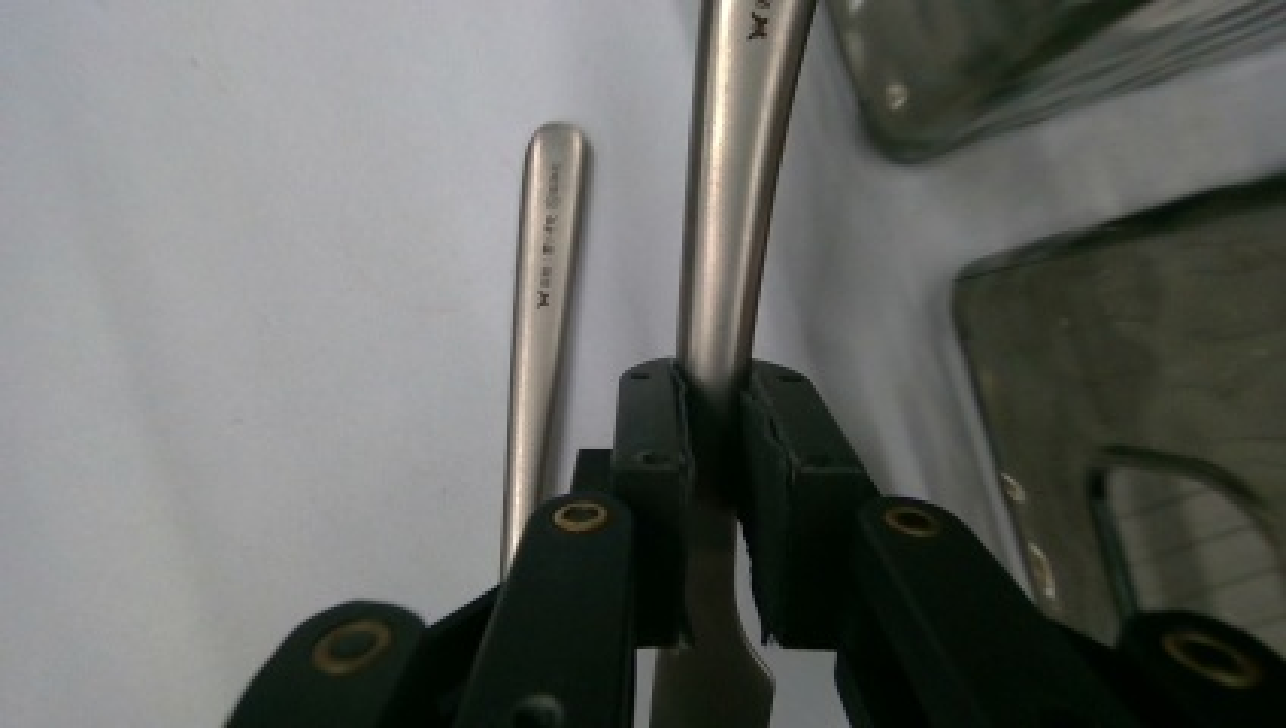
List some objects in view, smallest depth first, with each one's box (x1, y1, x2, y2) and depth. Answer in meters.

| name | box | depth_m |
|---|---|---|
| silver metal utensil | [652, 0, 816, 728] | 0.096 |
| silver metal utensil | [500, 124, 588, 573] | 0.135 |

